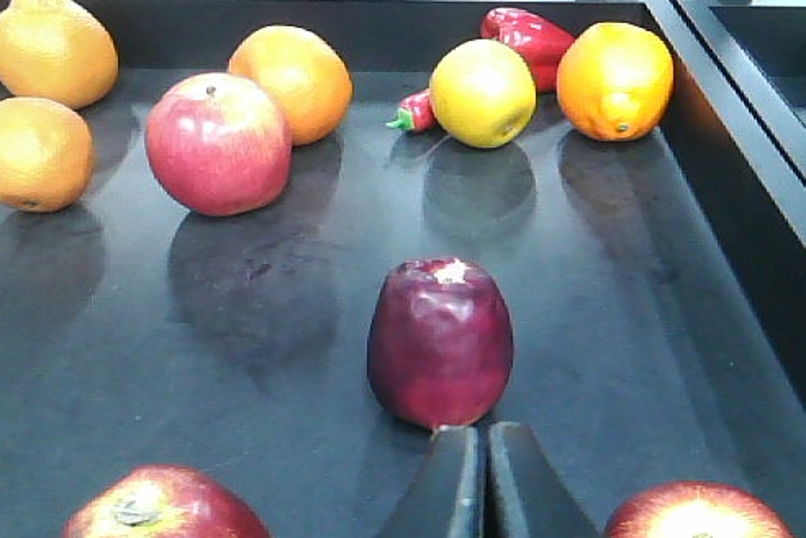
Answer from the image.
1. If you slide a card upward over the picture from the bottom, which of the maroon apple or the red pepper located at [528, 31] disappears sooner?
the maroon apple
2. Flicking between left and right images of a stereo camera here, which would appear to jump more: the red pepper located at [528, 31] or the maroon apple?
the maroon apple
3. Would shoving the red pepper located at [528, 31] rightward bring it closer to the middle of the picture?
no
